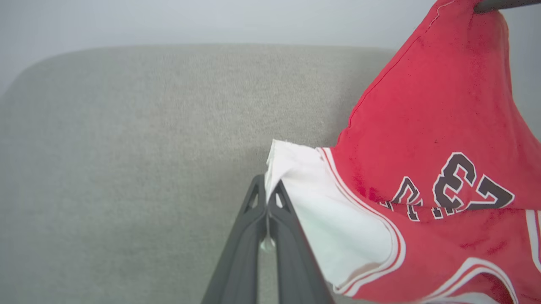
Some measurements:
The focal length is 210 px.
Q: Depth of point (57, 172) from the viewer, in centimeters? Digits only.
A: 21.7
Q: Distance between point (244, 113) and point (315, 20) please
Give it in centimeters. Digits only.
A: 37.6
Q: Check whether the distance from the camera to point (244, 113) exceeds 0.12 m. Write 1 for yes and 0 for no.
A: 1
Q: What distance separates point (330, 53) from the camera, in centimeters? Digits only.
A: 36.7
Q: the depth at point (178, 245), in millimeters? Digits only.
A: 197
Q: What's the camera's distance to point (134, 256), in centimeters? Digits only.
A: 18.9
